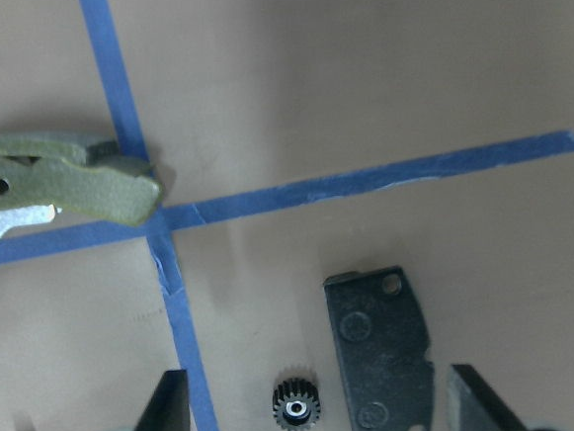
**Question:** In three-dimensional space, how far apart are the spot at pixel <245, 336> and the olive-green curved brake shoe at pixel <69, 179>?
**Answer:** Somewhere around 3.9 inches.

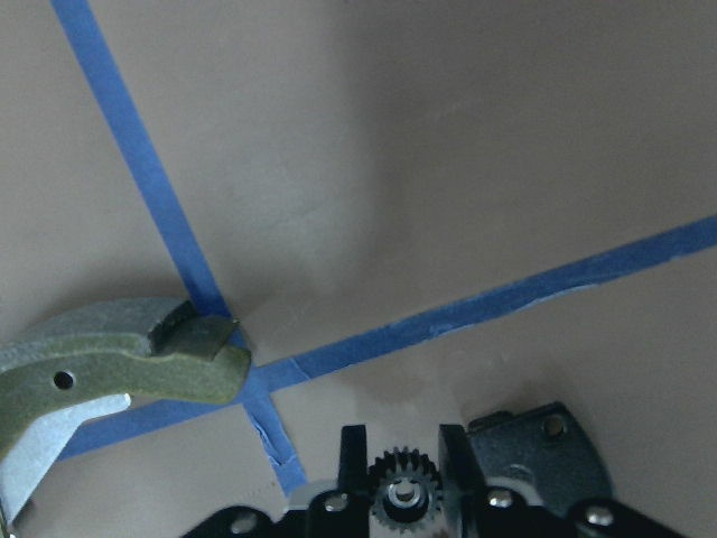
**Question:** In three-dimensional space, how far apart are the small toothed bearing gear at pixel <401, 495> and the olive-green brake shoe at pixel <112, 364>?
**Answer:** Somewhere around 3.7 inches.

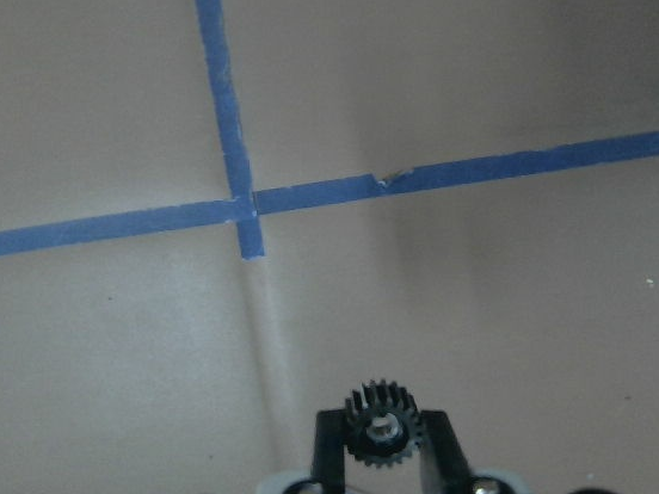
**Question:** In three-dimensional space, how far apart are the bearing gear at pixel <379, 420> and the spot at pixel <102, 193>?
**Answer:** Somewhere around 5.9 inches.

